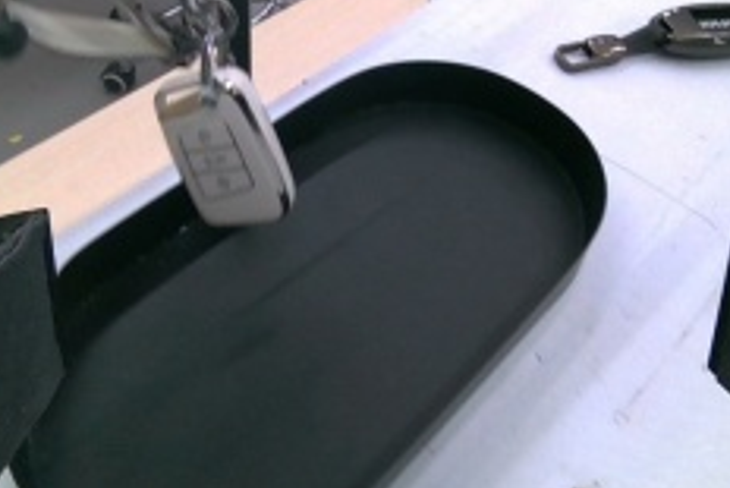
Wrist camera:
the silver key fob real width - 0.037 m
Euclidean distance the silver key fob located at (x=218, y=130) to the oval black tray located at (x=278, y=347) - 0.104 m
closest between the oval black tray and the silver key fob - the silver key fob
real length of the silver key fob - 0.063 m
